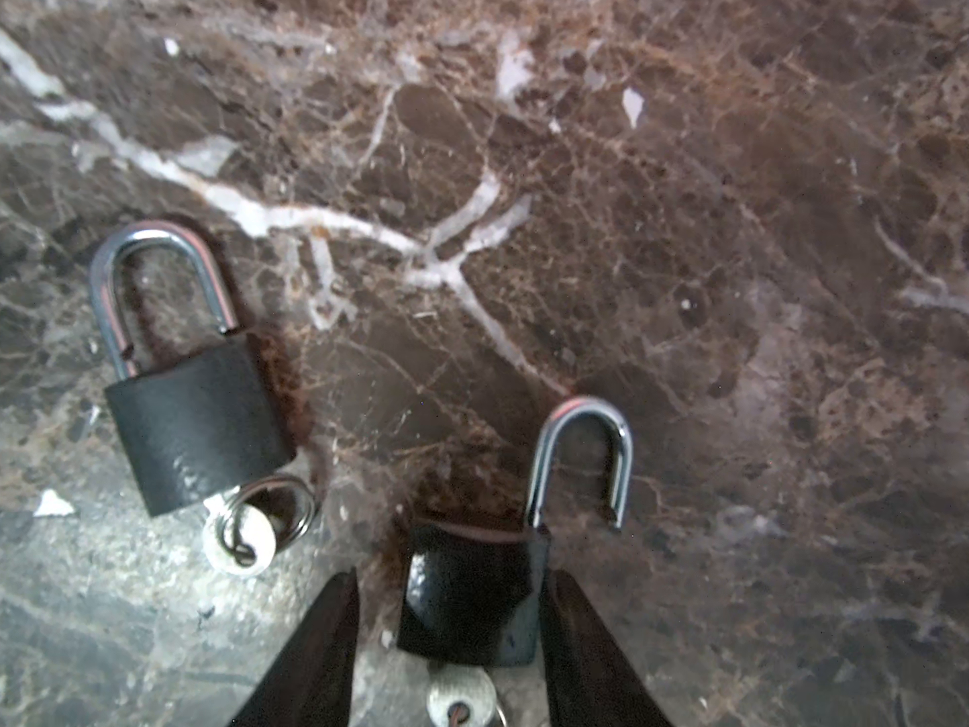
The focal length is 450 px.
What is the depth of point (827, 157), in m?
0.115
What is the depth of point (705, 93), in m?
0.112
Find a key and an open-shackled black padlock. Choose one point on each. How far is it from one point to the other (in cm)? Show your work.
Key: pixel (459, 692), depth ≈ 11.1 cm
Open-shackled black padlock: pixel (470, 598), depth ≈ 9.6 cm
Gap in the image plane ≈ 3.0 cm
Depth gap = 11.1 - 9.6 = 1.5 cm
Total distance = √(gap in the image plane² + depth gap²) = √(3.0² + 1.5²) = 3.4 cm
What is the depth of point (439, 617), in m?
0.096
